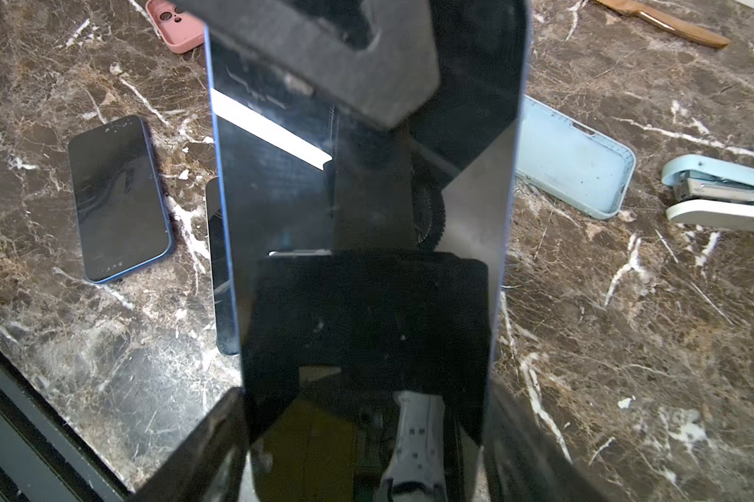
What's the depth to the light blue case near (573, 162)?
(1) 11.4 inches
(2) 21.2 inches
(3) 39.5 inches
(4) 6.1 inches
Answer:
(1)
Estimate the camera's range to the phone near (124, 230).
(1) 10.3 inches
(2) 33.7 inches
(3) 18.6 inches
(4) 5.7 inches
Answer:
(1)
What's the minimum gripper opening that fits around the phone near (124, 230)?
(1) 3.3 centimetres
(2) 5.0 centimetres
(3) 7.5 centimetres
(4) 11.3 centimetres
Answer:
(3)
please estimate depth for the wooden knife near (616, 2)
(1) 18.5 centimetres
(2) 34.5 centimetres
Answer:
(2)
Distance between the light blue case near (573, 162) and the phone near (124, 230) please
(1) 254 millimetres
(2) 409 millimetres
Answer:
(2)
